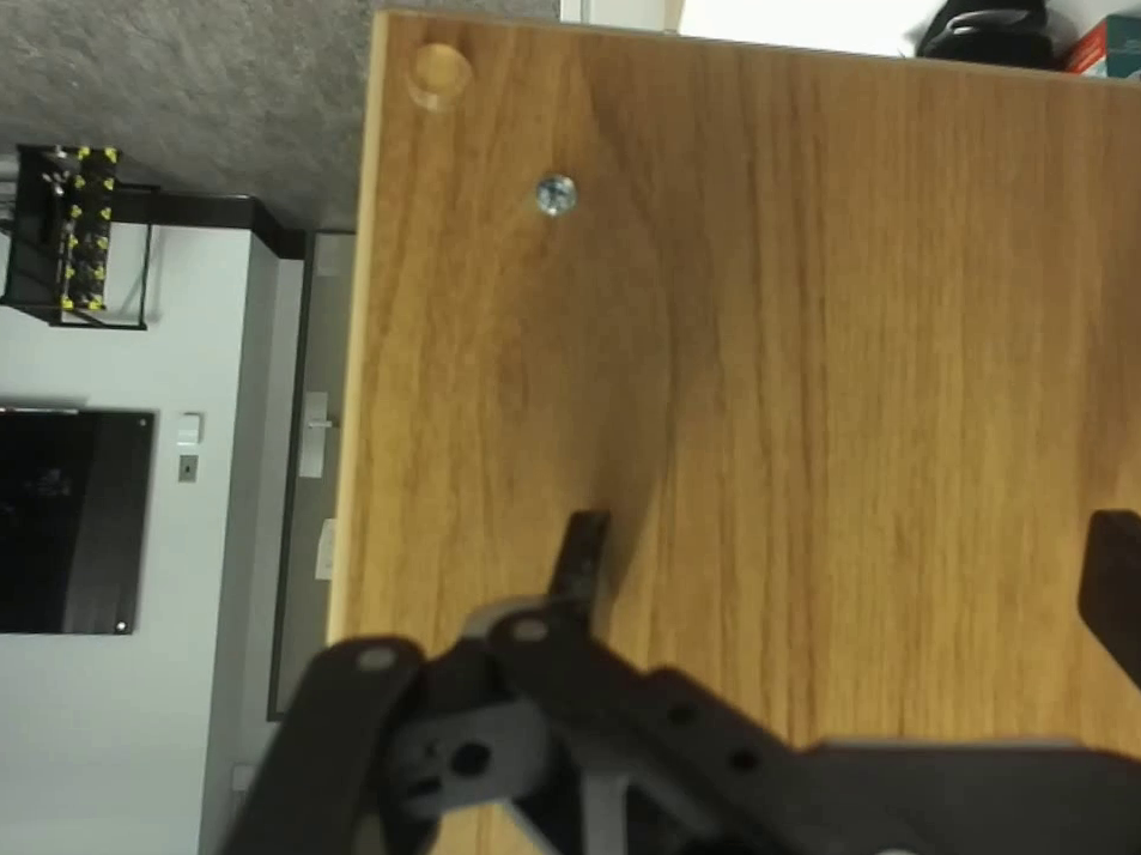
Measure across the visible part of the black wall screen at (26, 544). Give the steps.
Real span ≈ 80.6 cm
Edge pixels: (26, 633), (28, 406)
Span in the image = √((28 - 26)² + (633 - 406)²) = 227 px
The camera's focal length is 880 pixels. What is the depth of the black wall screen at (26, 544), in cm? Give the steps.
Distance = focal length × real span / span in the image = 880 × 80.6 / 227 = 312.5 cm
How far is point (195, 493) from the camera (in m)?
3.255
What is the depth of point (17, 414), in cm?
315.6
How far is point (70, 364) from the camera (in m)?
3.222
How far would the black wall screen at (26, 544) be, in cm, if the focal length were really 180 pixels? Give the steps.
Distance = focal length × real span / span in the image = 180 × 80.6 / 227 = 63.9 cm
